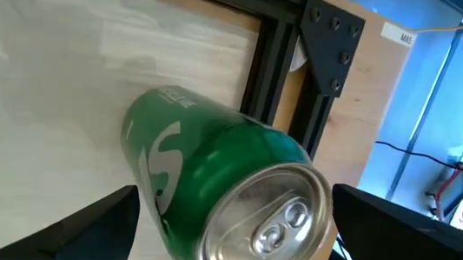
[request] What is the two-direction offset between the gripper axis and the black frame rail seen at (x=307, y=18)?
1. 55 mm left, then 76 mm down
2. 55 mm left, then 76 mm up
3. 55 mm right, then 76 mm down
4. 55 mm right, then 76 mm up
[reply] 4. 55 mm right, then 76 mm up
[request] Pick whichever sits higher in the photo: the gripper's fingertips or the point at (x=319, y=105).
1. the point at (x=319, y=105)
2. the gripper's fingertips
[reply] 1. the point at (x=319, y=105)
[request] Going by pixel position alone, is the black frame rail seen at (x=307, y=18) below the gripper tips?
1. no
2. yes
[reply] 1. no
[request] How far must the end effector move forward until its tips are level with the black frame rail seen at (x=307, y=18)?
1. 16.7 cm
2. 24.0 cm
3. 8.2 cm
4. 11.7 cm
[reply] 4. 11.7 cm
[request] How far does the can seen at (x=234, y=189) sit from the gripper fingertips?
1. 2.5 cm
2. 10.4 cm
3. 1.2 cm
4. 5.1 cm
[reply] 1. 2.5 cm
